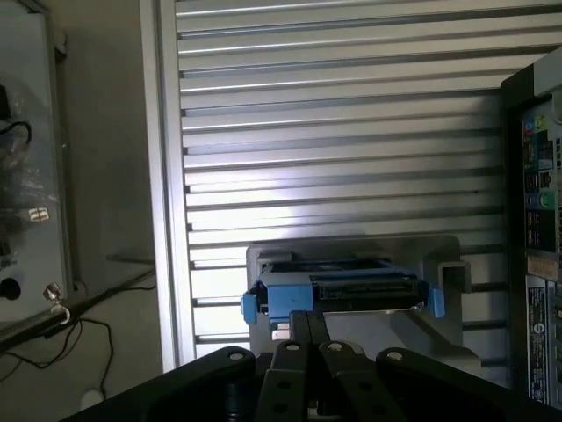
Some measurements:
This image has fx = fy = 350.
The distance between the lens and the disk at [342, 295] is 20.2 centimetres.
The distance between the lens and the tray at [439, 255] is 35.0 centimetres.
The distance between the lens and the surface at [137, 76] is 118.0 centimetres.
The distance between the lens and the surface at [337, 13] is 35.2 centimetres.
The distance between the lens and the surface at [219, 56] is 35.9 centimetres.
The distance between the lens and the surface at [364, 241] is 35.4 centimetres.
Out of the surface at [349, 161] and the surface at [132, 94], the one further from the camera is the surface at [132, 94].
